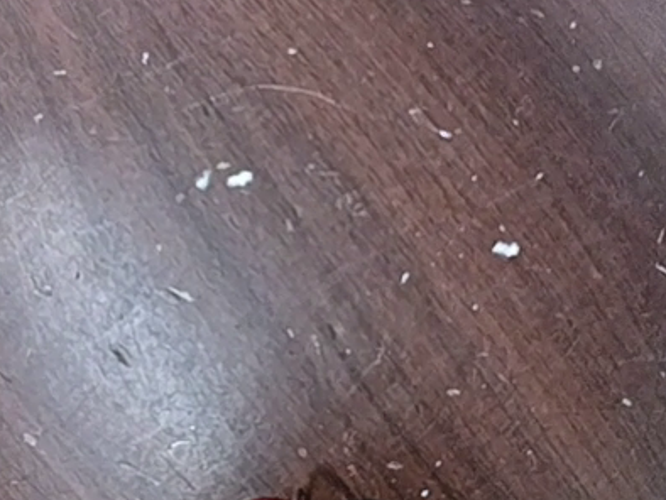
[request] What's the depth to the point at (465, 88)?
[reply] Its depth is about 10.3 cm.
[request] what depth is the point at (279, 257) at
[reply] I'd say 10.3 cm.
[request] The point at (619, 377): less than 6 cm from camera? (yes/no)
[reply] No.
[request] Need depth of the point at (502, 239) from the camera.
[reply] About 10.2 cm from the camera.
